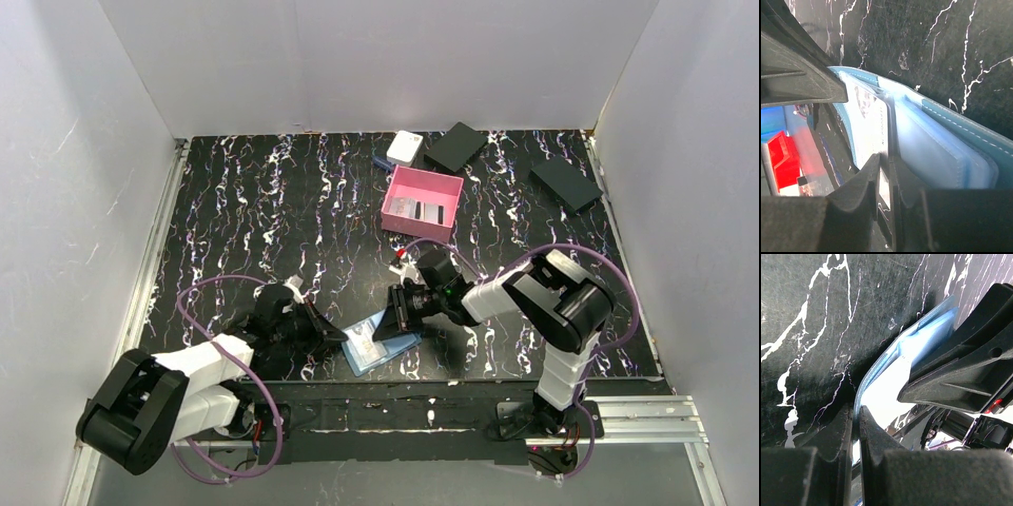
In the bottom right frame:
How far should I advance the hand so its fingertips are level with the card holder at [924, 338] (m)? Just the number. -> 0.067
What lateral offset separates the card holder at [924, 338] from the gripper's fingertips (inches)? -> right: 2.2
